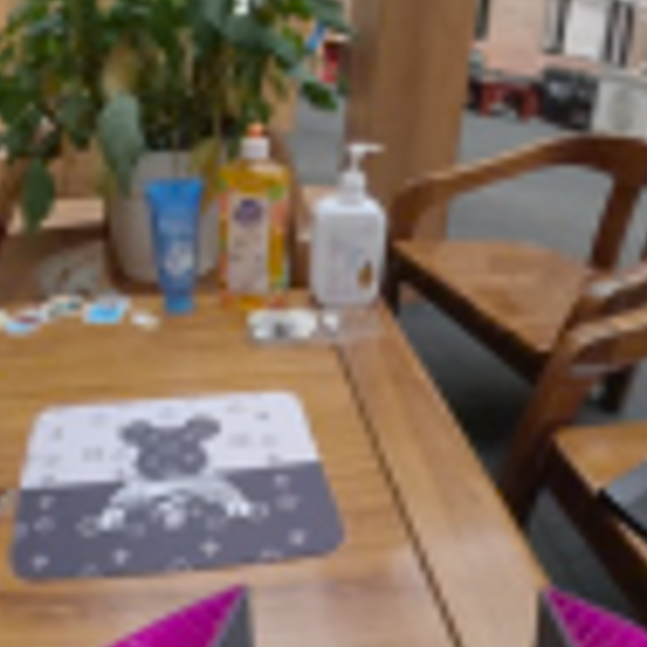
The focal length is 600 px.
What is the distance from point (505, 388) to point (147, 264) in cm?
106.1

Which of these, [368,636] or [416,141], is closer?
[368,636]

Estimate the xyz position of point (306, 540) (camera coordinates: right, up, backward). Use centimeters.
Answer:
(-1.5, -15.5, -41.6)

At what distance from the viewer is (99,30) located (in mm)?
907

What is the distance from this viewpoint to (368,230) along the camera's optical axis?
70.6 cm

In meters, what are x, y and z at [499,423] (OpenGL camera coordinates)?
(0.461, -0.260, -1.530)

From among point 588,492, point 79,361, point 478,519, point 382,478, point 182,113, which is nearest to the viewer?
point 478,519

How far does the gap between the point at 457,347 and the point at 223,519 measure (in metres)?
1.550

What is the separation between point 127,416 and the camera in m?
0.535

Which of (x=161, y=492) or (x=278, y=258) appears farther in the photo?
(x=278, y=258)

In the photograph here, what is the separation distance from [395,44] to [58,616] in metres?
1.680

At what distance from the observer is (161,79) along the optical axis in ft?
3.480

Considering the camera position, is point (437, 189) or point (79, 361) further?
point (437, 189)

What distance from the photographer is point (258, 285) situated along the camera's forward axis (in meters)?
0.717

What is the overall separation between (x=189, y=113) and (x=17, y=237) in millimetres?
814

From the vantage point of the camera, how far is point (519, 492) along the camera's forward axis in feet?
2.902

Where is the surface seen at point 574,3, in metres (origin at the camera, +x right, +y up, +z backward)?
(2.919, 4.023, -6.164)

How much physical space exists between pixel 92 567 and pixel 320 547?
16.5 centimetres

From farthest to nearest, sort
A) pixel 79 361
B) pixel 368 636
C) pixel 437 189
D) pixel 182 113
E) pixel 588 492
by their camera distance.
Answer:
1. pixel 437 189
2. pixel 182 113
3. pixel 588 492
4. pixel 79 361
5. pixel 368 636

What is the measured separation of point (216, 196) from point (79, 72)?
35.9 cm

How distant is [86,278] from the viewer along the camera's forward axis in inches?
49.90

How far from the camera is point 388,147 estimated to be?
5.888ft

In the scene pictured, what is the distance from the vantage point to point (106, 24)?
3.003 feet
